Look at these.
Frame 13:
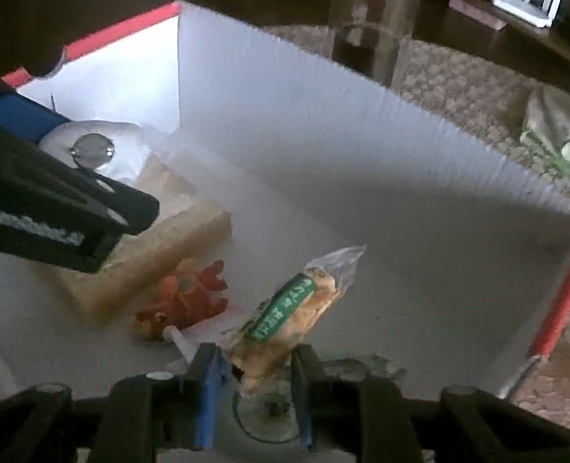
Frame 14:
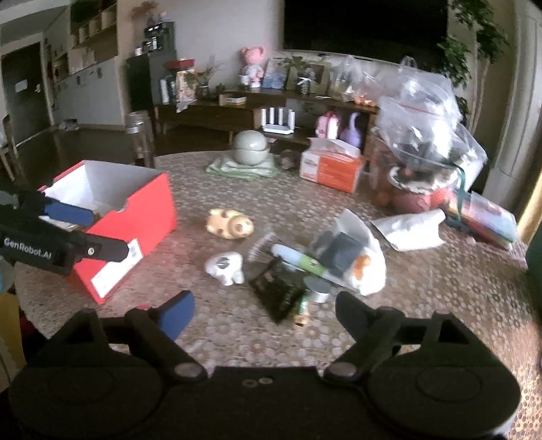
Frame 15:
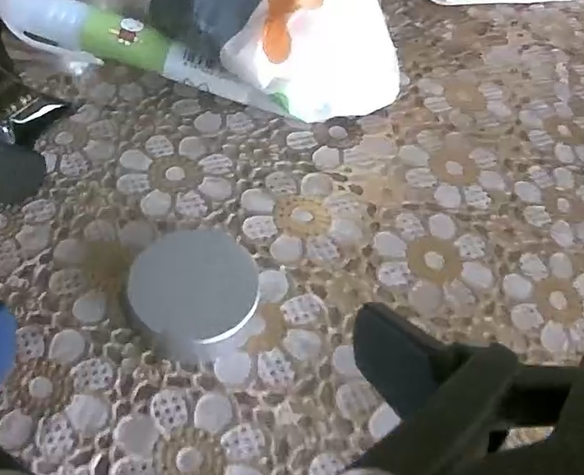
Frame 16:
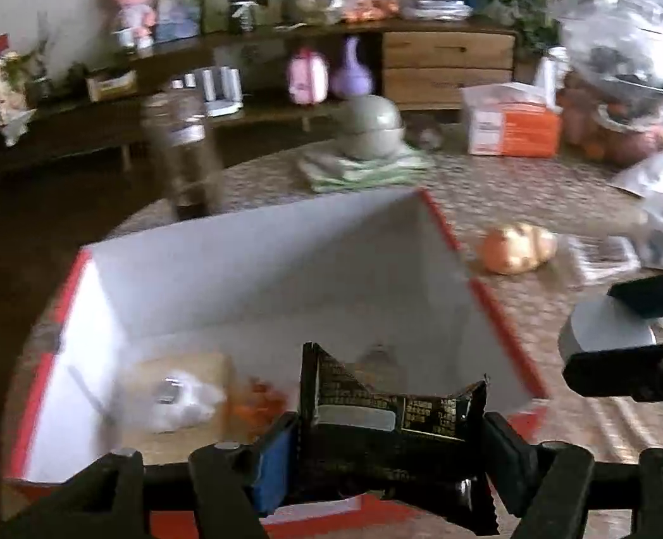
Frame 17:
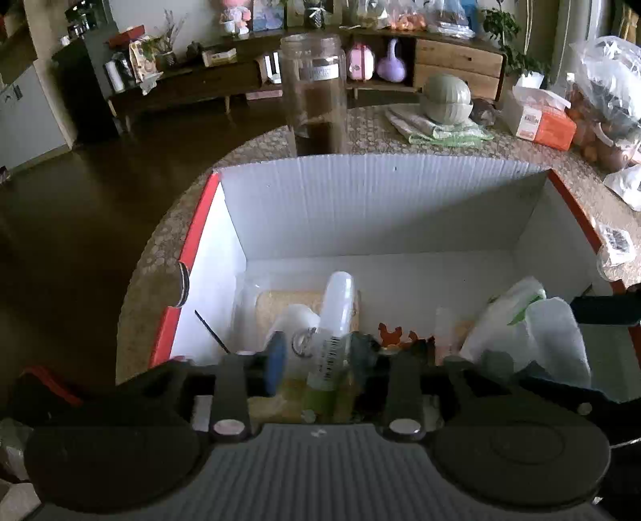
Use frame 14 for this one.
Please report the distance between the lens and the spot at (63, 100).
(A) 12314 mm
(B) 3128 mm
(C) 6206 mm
B
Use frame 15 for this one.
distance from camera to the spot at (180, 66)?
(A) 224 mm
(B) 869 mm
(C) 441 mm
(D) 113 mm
A
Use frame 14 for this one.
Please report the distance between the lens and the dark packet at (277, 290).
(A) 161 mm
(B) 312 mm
B
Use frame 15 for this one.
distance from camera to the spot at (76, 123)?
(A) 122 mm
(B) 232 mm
B
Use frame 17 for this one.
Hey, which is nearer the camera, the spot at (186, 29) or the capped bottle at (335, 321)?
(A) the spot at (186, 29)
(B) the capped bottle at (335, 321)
B
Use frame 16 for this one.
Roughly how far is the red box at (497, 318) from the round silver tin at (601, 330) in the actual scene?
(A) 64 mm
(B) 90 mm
B
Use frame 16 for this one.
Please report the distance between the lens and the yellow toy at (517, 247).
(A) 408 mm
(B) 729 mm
A
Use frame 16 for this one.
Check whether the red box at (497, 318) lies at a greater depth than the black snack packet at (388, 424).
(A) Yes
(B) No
A
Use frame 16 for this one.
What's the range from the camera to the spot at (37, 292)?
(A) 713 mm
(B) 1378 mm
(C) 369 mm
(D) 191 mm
B
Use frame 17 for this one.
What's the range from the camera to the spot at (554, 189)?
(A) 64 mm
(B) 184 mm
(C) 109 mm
B
